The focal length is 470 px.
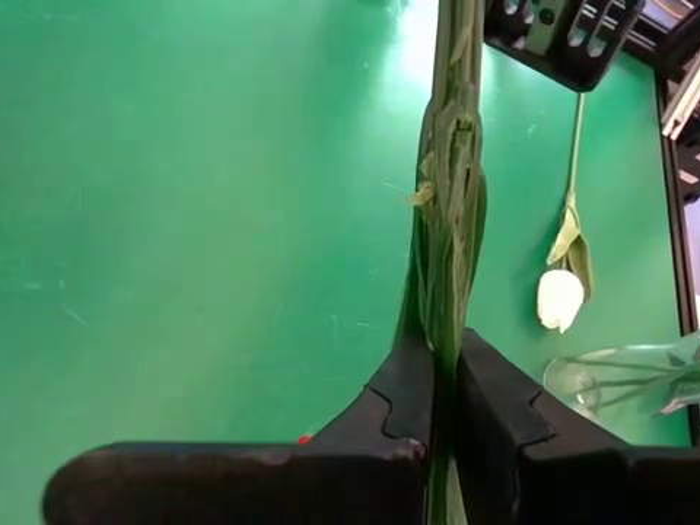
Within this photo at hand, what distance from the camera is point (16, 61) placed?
1.069ft

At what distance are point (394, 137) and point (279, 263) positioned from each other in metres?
0.15

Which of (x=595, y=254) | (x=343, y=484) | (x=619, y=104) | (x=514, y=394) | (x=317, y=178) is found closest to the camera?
(x=343, y=484)

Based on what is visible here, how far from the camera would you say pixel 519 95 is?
18.35 inches

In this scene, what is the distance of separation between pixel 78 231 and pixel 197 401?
0.12m

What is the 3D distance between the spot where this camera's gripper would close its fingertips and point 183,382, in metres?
0.21

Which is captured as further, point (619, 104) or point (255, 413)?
point (619, 104)

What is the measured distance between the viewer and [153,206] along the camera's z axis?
0.31m

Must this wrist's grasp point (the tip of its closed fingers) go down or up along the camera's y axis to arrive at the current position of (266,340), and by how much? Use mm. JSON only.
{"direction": "down", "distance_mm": 28}

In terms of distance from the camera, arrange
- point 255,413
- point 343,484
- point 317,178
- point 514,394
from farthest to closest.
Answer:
point 317,178 > point 255,413 > point 514,394 > point 343,484

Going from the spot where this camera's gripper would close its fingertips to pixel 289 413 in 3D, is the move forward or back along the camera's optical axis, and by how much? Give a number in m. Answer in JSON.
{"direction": "forward", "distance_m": 0.178}

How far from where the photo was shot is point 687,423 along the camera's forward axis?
36.8cm

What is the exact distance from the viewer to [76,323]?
274 millimetres

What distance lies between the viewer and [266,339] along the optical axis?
11.79 inches

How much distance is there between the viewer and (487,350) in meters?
0.09

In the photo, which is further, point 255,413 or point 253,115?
point 253,115

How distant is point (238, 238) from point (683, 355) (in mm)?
284

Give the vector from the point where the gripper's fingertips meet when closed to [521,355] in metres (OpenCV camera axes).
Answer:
(0.110, 0.050, 0.240)

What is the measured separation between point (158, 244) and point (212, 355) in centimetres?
7.7

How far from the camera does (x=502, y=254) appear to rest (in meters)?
0.38

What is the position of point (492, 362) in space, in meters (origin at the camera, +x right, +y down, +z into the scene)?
(0.026, 0.018, 0.083)

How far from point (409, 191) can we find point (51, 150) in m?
0.24

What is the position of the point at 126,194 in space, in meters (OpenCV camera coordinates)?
(-0.139, -0.042, 0.311)

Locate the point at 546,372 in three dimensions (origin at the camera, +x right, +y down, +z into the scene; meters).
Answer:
(0.151, 0.084, 0.348)

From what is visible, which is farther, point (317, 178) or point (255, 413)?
point (317, 178)

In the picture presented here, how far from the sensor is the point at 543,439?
0.06m

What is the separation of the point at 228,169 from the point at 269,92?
0.08 m
